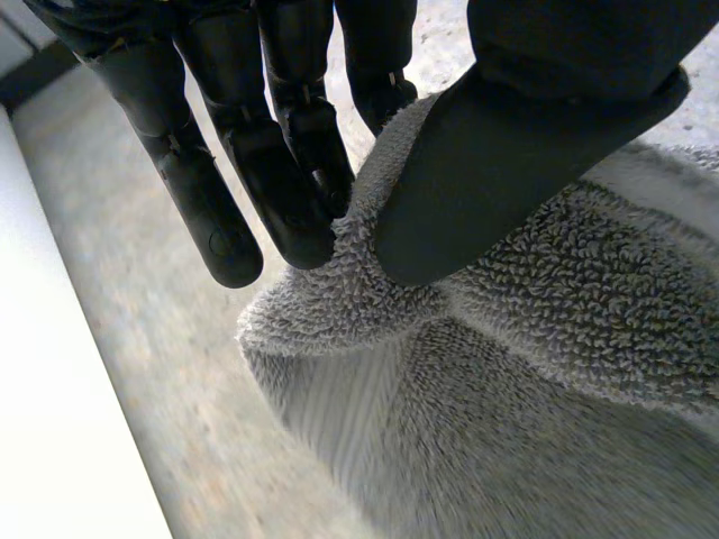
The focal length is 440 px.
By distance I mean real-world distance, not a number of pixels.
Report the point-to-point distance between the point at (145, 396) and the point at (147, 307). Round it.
Approx. 16 centimeters.
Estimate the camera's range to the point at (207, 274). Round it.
Approx. 76 centimeters.
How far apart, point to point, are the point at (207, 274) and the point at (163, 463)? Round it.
Approx. 30 centimeters.
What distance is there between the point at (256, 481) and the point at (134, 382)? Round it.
Approx. 28 centimeters.
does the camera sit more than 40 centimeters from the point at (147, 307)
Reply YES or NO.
YES.
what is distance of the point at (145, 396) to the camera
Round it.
Approx. 70 centimeters.
